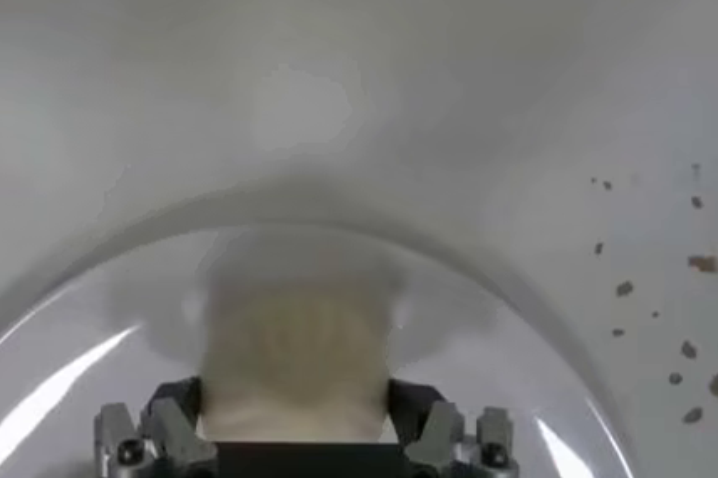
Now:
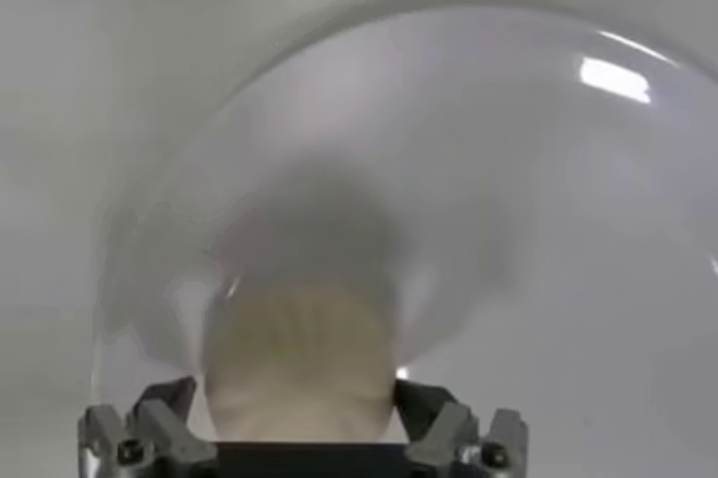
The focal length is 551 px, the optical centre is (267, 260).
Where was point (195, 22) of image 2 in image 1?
[0, 225]
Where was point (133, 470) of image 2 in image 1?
on the gripper
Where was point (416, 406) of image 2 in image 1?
on the gripper
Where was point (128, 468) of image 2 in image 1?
on the gripper
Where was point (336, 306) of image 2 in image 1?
out of view
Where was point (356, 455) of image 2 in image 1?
on the gripper
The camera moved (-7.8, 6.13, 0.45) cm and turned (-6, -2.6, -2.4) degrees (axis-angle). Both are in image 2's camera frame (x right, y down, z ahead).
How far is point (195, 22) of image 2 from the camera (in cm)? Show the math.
In image 1: (0, 225)
Lens distortion: small
Without the rotation = (0, 225) rotated by (6, 2.6, 2.4) degrees = (30, 157)
Disparity in x = 30 − 195 = -165 px
Pixels from centre = 30 − 267 = -237 px
Depth = (focal length × move right − pixels from centre × move ahead) / disparity = (551 × (-7.8) − (-237) × 0.45) / (-165) = (-4297.8 − (-106.65)) / (-165) = -4191.15 / (-165) = 25.4 cm
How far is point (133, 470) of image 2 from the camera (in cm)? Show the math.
In image 1: it moves with the camera, so can't triangulate
Depth by eye ≈ 14.2 cm
